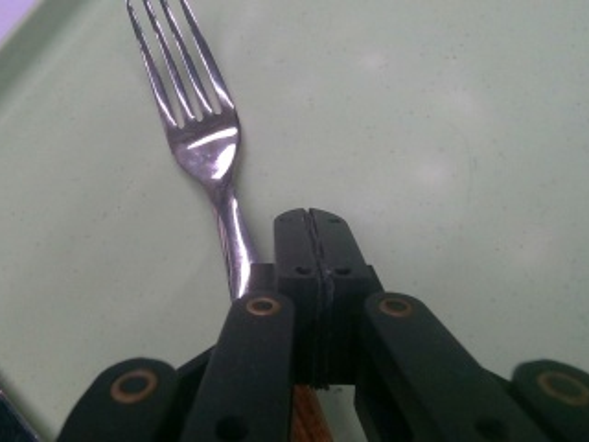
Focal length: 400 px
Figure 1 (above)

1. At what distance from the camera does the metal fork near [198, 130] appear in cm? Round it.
The range from the camera to the metal fork near [198, 130] is 13 centimetres.
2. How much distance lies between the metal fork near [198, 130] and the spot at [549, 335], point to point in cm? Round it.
The actual distance between the metal fork near [198, 130] and the spot at [549, 335] is close to 12 centimetres.
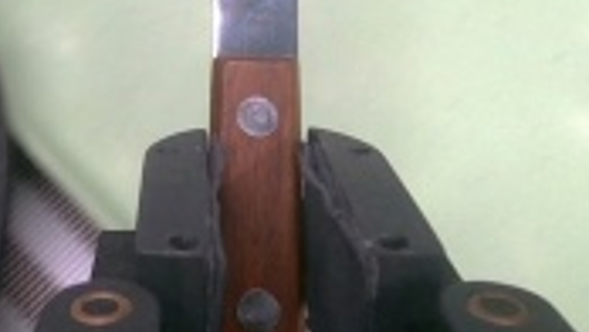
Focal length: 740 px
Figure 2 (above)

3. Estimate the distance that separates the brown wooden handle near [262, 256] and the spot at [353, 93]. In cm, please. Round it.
The 3D distance between the brown wooden handle near [262, 256] and the spot at [353, 93] comes to 11 centimetres.
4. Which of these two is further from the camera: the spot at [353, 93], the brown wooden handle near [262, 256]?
Of the spot at [353, 93] and the brown wooden handle near [262, 256], the one sitting further away is the spot at [353, 93].
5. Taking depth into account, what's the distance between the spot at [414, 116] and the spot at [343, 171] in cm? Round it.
The distance of the spot at [414, 116] from the spot at [343, 171] is about 10 centimetres.
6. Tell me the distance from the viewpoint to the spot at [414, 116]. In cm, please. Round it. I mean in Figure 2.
The distance from the camera to the spot at [414, 116] is 19 centimetres.
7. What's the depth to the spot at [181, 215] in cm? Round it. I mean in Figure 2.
From where the picture was taken, the spot at [181, 215] is about 8 centimetres away.
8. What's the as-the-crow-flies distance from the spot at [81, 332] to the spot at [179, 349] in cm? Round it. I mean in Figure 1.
distance from the spot at [81, 332] to the spot at [179, 349] is roughly 3 centimetres
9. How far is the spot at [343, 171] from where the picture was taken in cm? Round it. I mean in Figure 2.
The image puts the spot at [343, 171] at a depth of 9 centimetres.
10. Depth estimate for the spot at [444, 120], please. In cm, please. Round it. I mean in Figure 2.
The depth of the spot at [444, 120] is 19 centimetres.
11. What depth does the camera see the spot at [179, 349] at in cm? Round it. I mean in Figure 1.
The distance between the lens and the spot at [179, 349] is 11 centimetres.
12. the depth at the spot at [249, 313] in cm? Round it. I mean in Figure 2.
The camera is separated from the spot at [249, 313] by 9 centimetres.
